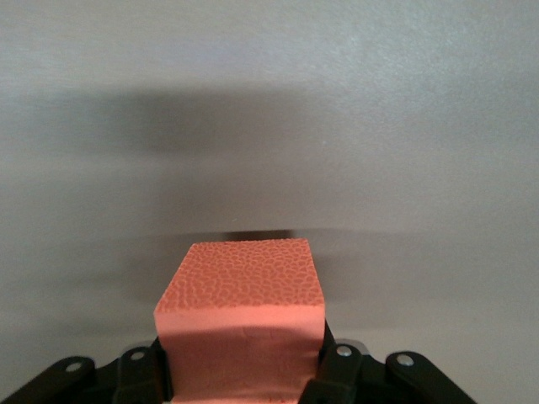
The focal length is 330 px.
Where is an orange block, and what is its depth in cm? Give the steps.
Position in the image: (240, 315)
Endpoints: (156, 326), (324, 319)
Size in the image = √((324 - 156)² + (326 - 319)²) = 168 px
Actual size ≈ 5.9 cm
Depth = focal length · actual size / size in the image = 330 · 5.9 / 168 = 11.6 cm
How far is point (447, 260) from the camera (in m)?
0.19
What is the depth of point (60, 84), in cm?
16.0
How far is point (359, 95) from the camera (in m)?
0.16
